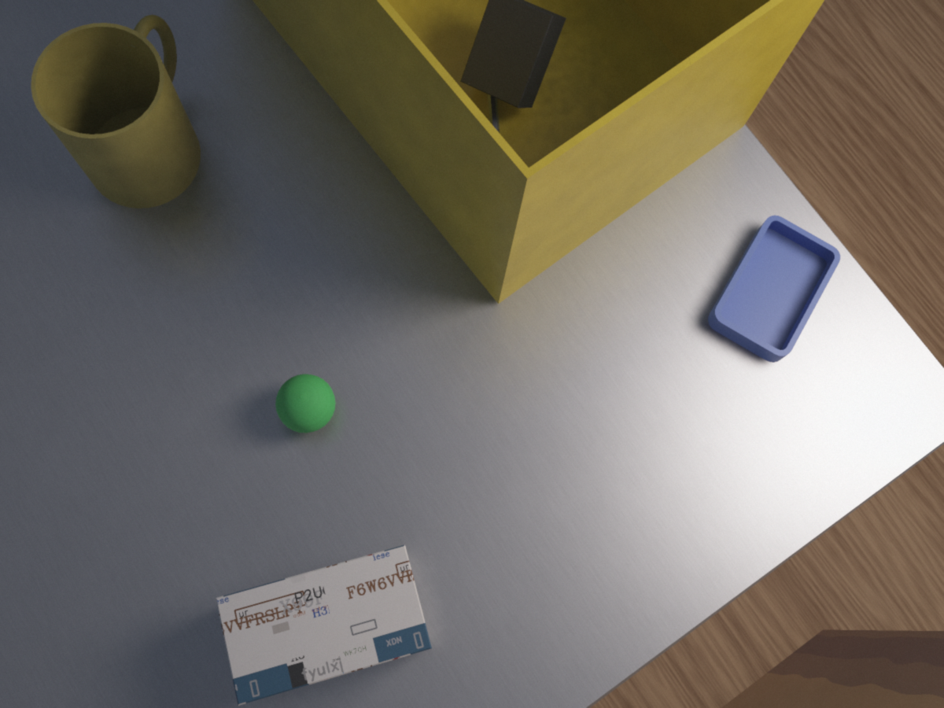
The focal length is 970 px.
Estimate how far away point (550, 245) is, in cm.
70.7
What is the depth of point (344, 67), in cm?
70.9
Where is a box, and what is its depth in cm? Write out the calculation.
Pixel: (322, 624)
Opposite edges: (226, 651), (417, 598)
Span in the image = √((417 - 226)² + (651 - 598)²) = 198 px
Physical span ≈ 12.4 cm
Distance = focal length · physical span / span in the image = 970 · 12.4 / 198 = 60.7 cm
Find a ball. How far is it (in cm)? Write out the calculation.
Pixel: (305, 403)
Opposite edges: (275, 403), (334, 403)
Span in the image = 334 - 275 = 59 px
Physical span ≈ 4.2 cm
Distance = focal length · physical span / span in the image = 970 · 4.2 / 59 = 69.1 cm
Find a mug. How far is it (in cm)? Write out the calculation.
Pixel: (110, 97)
Opposite edges: (93, 23), (136, 208)
Span in the image = √((136 - 93)² + (208 - 23)²) = 190 px
Physical span ≈ 13.9 cm
Distance = focal length · physical span / span in the image = 970 · 13.9 / 190 = 71.0 cm
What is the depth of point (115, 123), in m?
0.776
